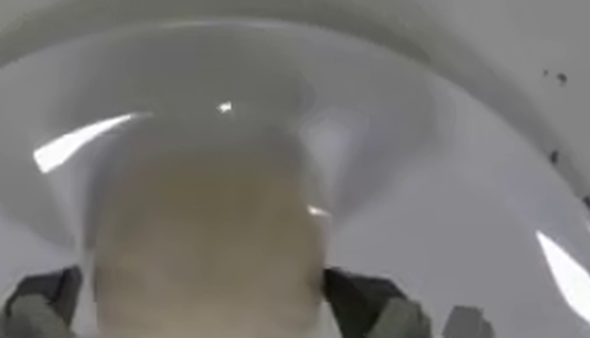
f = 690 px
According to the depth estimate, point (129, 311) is 25 cm from the camera.
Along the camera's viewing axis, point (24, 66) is 21 cm out.
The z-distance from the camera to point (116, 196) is 23 cm.
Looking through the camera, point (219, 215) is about 25 cm away.
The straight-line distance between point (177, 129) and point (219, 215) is 4 cm.
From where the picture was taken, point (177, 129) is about 23 cm away.
